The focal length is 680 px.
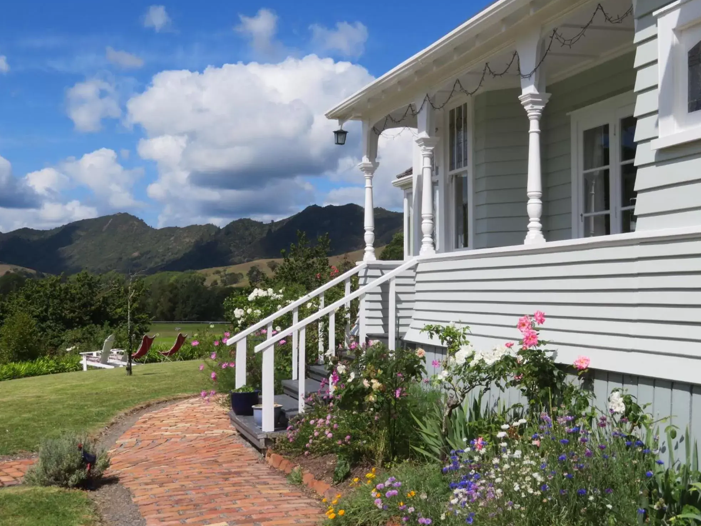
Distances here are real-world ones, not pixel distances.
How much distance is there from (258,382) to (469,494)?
6.44 m

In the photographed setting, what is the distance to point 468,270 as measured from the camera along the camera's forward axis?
7223mm

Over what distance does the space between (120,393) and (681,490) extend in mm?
10501

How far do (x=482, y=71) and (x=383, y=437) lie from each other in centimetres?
447

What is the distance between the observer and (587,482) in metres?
3.89

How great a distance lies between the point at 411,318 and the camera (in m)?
8.71

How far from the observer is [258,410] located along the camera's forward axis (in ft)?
25.4

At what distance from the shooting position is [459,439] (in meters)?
5.30

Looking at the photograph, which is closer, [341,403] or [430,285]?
[341,403]

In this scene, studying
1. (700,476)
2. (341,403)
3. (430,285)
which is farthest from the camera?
(430,285)

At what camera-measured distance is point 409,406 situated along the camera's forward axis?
616cm

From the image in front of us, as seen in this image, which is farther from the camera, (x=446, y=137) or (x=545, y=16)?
(x=446, y=137)

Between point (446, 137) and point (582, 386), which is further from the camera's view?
point (446, 137)

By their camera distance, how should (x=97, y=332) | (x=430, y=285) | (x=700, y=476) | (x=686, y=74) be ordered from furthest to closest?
(x=97, y=332), (x=430, y=285), (x=686, y=74), (x=700, y=476)

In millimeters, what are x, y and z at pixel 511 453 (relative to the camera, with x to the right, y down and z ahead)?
(1065, 1261, 4534)

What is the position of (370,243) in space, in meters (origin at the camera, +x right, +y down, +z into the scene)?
(0.29, -0.28, 9.92)

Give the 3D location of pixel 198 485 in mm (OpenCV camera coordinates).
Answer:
(-1350, 1981, 6077)

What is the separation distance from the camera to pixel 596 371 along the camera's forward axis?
5215 millimetres

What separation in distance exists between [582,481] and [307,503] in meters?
2.48

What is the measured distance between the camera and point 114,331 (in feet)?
100

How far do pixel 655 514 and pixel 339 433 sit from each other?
3.12 m

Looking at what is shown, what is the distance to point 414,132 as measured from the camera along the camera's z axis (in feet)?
36.0

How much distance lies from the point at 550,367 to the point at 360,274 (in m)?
4.57
